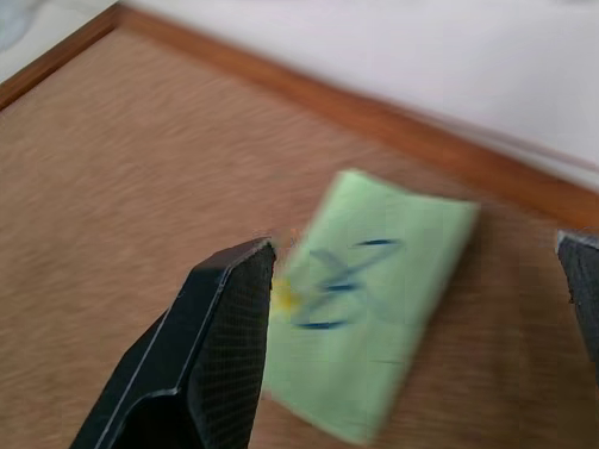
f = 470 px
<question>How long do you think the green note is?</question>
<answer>Measured along its longest side, the green note is about 78 millimetres.</answer>
